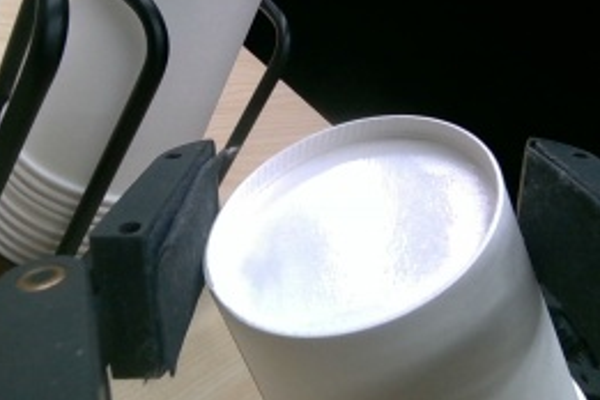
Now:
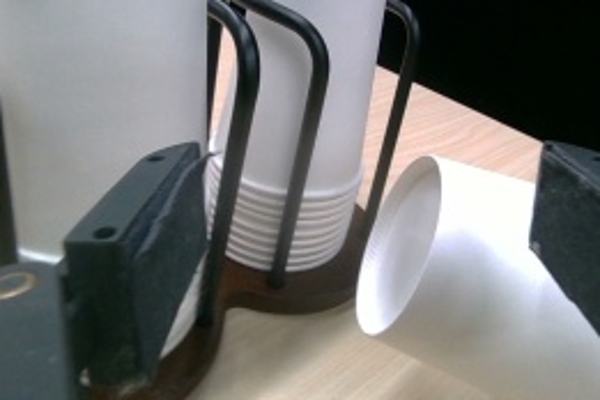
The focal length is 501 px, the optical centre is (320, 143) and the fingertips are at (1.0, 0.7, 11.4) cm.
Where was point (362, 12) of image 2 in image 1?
[225, 12]
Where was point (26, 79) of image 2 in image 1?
out of view
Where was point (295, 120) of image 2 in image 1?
[114, 111]
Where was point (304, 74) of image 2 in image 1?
[136, 63]
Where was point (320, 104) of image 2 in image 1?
[148, 100]
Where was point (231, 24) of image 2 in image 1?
out of view
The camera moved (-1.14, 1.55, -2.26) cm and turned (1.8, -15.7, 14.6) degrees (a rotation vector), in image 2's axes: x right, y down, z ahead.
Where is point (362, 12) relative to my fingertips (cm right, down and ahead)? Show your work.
Match in image 1: (225, 12)
Lens distortion: small
Without the rotation = (225, 12) rotated by (-1.8, 15.7, -14.6) degrees = (335, 41)
Parallax in y = 41 - 12 = 29 px
Pixels from centre = 41 - 143 = -102 px
Depth = (focal length * move down - pixels from centre * move ahead) / parallax = (501 * 1.55 - (-102) * (-2.26)) / 29 = (776.55 - 230.52) / 29 = 546.03 / 29 = 18.8 cm
Right of the camera = (x - centre x) * depth / focal length = (362 - 320) * 18.8 / 501 = 1.6 cm
Down from the camera = (y - centre y) * depth / focal length = (12 - 143) * 18.8 / 501 = -4.9 cm
From the fingertips = (right, down, depth) - fingertips = (1.6, -4.9, 18.8) - (1.0, 0.7, 11.4) = (0.6, -5.6, 7.4) cm
Between the fingers? no
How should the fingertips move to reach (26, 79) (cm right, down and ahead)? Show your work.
Match in image 1: out of view, so can't triangulate
Estimated depth ≈ 12.1 cm
Right of the camera = (x - centre x) * depth / focal length = (26 - 320) * 12.1 / 501 = -7.1 cm
Down from the camera = (y - centre y) * depth / focal length = (79 - 143) * 12.1 / 501 = -1.5 cm
From the fingertips = (right, down, depth) - fingertips = (-7.1, -1.5, 12.1) - (1.0, 0.7, 11.4) = (-8.1, -2.2, 0.7) cm
Between the fingers? no
